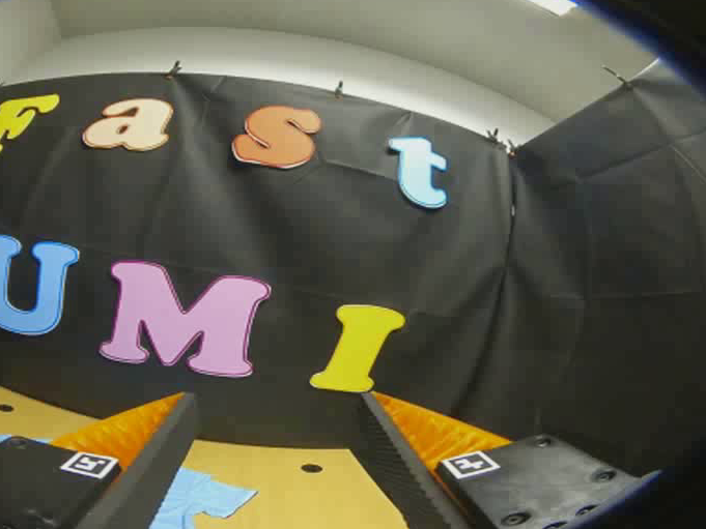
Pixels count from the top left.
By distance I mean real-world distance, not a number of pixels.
The vector from the spot at pixel (51, 122) to the spot at pixel (172, 204) has a length of 50.0 centimetres.
The vector from the spot at pixel (52, 144) to the spot at pixel (340, 178) has a length of 76.4 centimetres.
Between the spot at pixel (52, 144) and the spot at pixel (73, 454), the more distant from the lens is the spot at pixel (52, 144).
